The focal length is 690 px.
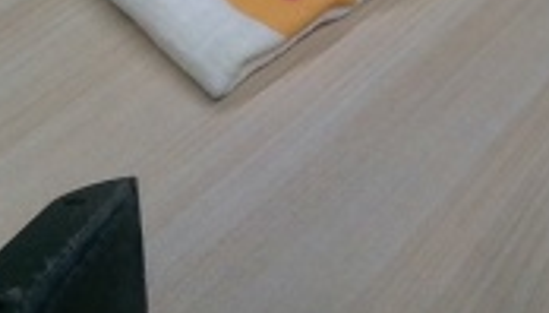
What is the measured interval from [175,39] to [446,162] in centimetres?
7.3

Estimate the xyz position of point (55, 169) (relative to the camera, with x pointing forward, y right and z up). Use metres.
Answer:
(0.160, -0.049, -0.003)

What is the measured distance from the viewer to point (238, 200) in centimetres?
15.7

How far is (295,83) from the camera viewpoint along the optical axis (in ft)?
0.578

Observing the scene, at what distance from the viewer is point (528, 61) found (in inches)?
7.23

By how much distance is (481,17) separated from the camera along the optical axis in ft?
0.632

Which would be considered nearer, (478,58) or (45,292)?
(45,292)

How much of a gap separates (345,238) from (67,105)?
0.244 ft

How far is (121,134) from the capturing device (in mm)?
166

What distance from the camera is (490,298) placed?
5.68 inches

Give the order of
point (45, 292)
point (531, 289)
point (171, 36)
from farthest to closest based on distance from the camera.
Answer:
point (171, 36)
point (531, 289)
point (45, 292)

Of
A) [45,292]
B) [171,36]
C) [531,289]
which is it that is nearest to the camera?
[45,292]

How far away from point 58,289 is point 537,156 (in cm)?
12.8

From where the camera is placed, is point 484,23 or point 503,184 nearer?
point 503,184

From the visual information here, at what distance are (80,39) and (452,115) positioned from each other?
9.7cm

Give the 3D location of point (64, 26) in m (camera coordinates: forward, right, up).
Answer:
(0.183, -0.054, 0.033)

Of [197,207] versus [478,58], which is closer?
[197,207]

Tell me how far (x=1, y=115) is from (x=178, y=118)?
0.135 ft

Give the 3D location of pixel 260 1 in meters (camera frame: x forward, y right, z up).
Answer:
(0.176, -0.003, 0.039)

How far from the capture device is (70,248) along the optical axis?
0.078 meters

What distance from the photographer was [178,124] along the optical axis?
0.168 m

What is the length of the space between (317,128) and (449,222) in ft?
0.130

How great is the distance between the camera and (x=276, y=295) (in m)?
0.144
